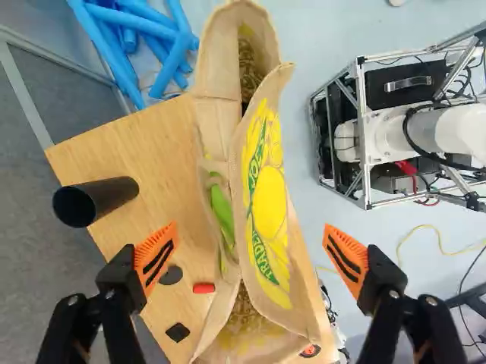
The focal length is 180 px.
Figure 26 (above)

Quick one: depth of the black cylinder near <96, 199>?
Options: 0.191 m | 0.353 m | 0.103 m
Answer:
0.353 m
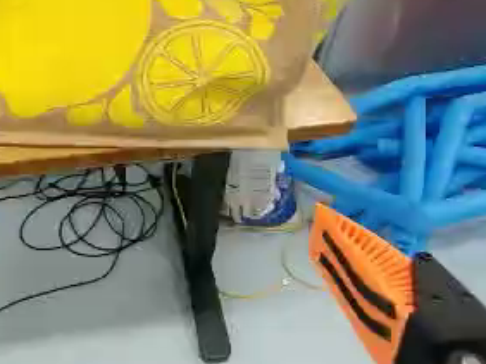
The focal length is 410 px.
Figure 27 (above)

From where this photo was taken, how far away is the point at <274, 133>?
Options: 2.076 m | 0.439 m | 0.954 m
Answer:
0.439 m
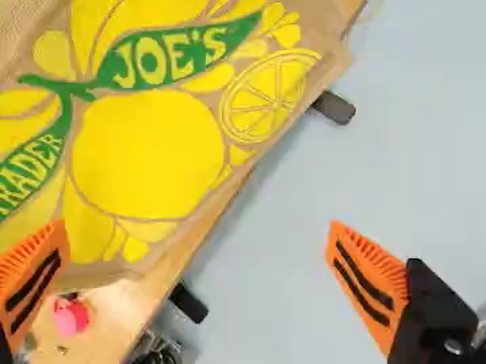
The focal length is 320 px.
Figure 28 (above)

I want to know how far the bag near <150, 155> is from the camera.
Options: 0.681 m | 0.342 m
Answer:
0.342 m
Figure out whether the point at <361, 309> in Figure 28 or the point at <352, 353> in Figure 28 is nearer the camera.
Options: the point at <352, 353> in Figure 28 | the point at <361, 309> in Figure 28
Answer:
the point at <361, 309> in Figure 28
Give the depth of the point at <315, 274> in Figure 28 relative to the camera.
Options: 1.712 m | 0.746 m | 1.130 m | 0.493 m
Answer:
1.130 m
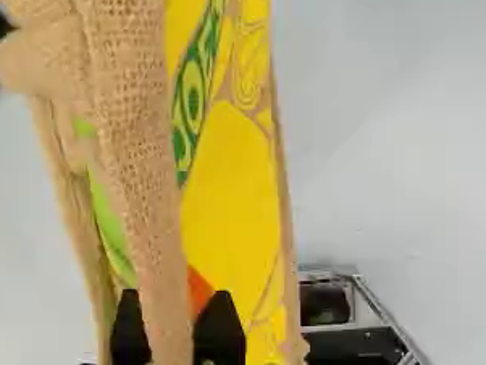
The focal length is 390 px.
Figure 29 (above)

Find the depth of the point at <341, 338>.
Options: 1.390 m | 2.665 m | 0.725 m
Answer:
0.725 m
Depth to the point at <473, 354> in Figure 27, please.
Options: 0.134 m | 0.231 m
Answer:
0.134 m
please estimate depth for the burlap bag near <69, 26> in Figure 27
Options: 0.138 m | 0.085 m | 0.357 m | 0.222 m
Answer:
0.357 m
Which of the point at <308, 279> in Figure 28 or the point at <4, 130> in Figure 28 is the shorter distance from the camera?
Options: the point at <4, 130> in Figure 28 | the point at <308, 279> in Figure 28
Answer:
the point at <4, 130> in Figure 28
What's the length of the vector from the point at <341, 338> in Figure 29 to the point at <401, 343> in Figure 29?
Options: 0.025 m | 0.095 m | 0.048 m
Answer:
0.095 m
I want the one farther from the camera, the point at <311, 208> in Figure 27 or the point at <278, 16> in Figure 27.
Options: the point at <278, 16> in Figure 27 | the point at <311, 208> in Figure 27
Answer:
the point at <311, 208> in Figure 27
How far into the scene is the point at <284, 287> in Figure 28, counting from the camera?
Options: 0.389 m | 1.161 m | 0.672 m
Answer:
1.161 m
